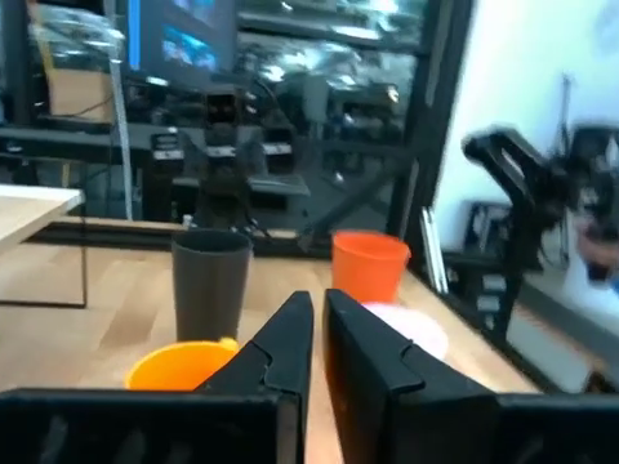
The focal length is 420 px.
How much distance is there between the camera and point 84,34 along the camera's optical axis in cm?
148.2

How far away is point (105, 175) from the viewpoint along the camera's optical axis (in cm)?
109.8

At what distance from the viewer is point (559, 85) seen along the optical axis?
1.94 m

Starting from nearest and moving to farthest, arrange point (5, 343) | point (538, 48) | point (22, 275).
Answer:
1. point (5, 343)
2. point (22, 275)
3. point (538, 48)

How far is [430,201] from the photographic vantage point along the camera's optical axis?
784 mm

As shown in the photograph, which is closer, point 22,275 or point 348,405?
point 348,405

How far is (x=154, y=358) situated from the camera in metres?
0.27

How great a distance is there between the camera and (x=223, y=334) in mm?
408

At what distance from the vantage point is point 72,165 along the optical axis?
1105mm

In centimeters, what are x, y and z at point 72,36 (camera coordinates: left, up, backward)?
(87.2, 72.0, -147.0)

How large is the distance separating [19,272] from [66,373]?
0.27 metres

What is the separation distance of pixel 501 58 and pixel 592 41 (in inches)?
14.23

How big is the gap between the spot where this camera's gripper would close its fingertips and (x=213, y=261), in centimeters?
27.4

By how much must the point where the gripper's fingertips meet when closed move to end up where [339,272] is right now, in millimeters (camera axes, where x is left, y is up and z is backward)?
(-31, -25, -362)

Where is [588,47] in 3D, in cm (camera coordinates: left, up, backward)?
(-119.3, 79.4, -188.0)

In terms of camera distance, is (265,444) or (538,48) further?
(538,48)

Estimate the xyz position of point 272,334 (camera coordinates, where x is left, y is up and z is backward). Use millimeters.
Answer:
(7, -19, -76)

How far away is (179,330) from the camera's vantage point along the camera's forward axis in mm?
408

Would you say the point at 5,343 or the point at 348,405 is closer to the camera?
the point at 348,405

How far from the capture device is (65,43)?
4.802 ft

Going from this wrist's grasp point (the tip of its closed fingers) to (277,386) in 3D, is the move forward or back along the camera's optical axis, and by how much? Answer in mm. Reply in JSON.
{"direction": "back", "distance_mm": 51}

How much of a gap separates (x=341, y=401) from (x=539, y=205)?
78.5 cm

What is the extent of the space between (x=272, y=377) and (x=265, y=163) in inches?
19.60

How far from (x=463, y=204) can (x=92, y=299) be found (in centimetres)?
333.8

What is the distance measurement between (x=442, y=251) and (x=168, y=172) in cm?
57.8

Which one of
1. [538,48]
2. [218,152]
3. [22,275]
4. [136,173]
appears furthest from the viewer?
[538,48]

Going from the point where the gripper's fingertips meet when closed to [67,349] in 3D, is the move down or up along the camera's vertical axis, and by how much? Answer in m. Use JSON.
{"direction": "down", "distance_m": 0.101}
